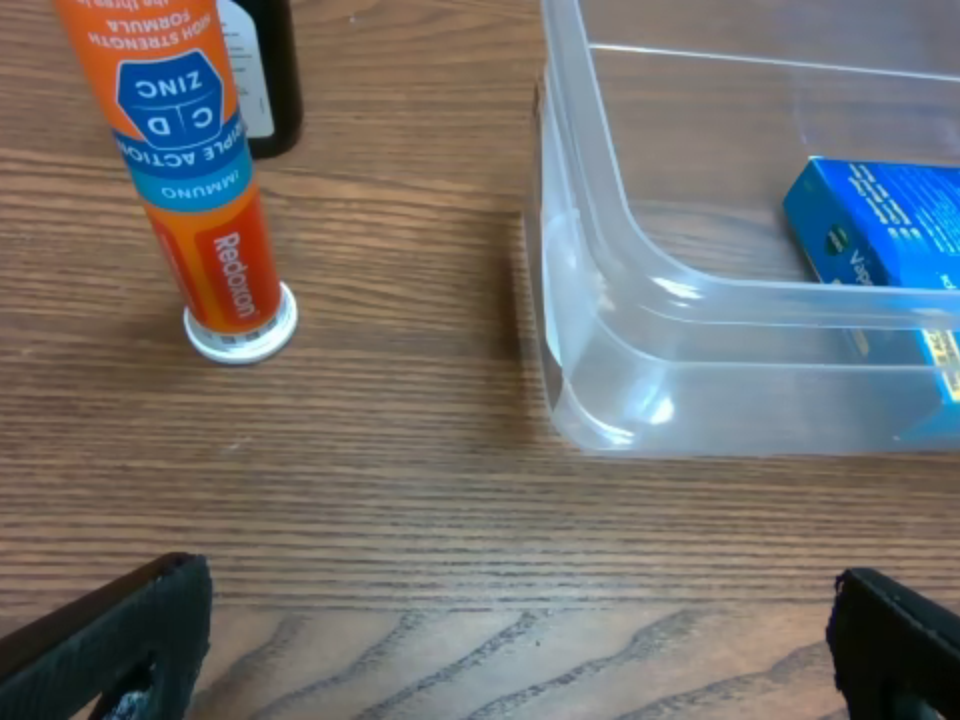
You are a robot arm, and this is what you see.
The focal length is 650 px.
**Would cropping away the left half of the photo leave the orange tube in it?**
No.

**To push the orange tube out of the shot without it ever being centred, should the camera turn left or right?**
Right.

